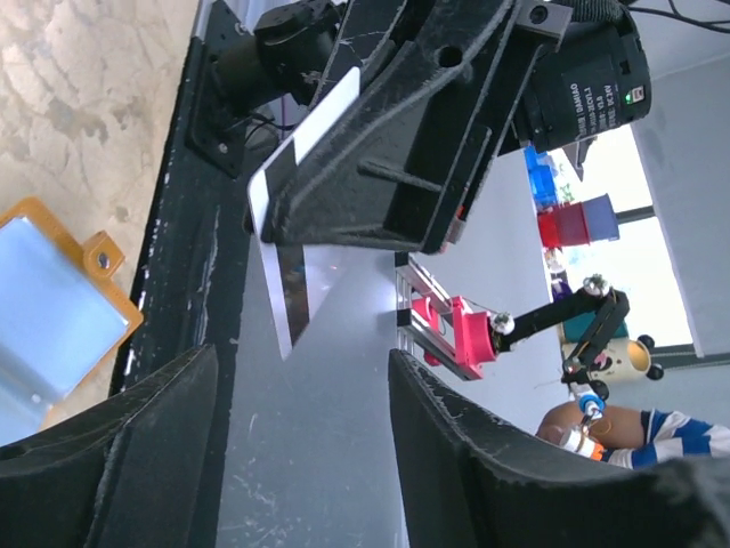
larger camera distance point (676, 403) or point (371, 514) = point (676, 403)
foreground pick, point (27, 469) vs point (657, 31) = point (27, 469)
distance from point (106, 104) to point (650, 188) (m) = 2.9
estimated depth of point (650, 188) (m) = 2.7
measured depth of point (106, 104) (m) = 0.4
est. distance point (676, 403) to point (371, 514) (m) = 2.2
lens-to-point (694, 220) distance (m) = 2.5
